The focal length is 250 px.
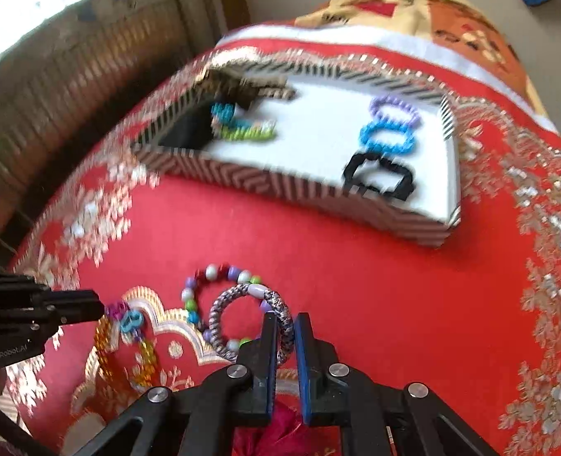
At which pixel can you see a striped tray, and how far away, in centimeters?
(298, 186), 19.1 centimeters

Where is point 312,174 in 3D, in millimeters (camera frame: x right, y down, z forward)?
(29, -49, 229)

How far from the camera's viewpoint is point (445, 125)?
0.229 m

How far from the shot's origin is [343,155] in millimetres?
240

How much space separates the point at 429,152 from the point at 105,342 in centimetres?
36.5

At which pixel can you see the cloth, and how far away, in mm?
[374, 273], 172 mm

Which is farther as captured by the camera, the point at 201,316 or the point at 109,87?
the point at 109,87

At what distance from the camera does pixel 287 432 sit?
0.108 m

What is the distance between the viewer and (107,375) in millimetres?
145

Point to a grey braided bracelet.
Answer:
[232,314]

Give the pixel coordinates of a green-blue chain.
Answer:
(241, 126)

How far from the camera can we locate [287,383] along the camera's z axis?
0.138m

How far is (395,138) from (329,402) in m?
0.267

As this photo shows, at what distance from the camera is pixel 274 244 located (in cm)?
19.4

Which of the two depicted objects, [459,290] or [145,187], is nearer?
[459,290]

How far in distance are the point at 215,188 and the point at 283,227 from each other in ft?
0.267

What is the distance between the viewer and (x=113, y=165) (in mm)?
295

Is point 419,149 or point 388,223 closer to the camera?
point 388,223

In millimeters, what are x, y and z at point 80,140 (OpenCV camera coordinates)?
(-428, -206, 404)

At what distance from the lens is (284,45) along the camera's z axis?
1.212 ft

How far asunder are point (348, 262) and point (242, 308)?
83mm
